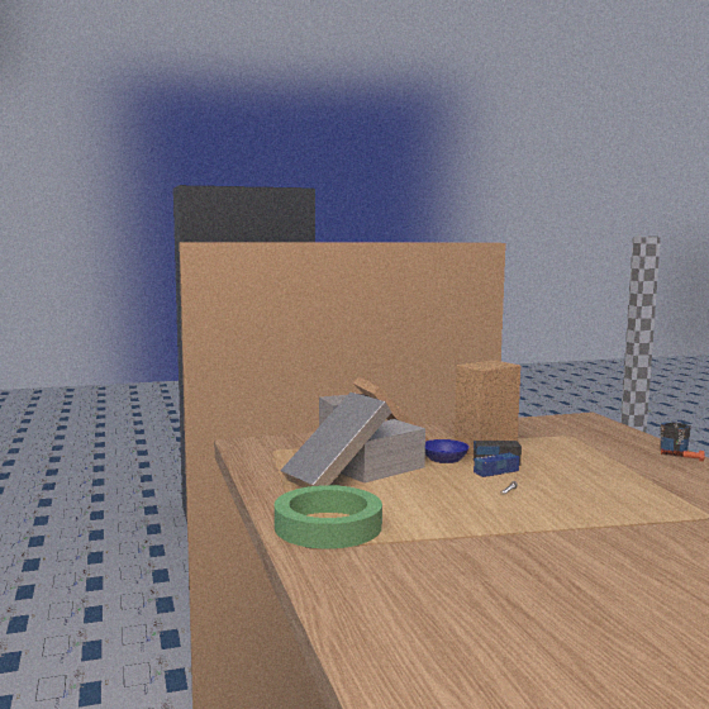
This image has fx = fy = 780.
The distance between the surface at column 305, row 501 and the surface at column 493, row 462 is 9.8 inches.
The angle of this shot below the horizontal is 10°.
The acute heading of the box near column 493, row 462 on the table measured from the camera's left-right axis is 27°.
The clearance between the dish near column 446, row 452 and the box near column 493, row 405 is 0.3 inches.
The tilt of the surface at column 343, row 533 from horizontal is 90°.
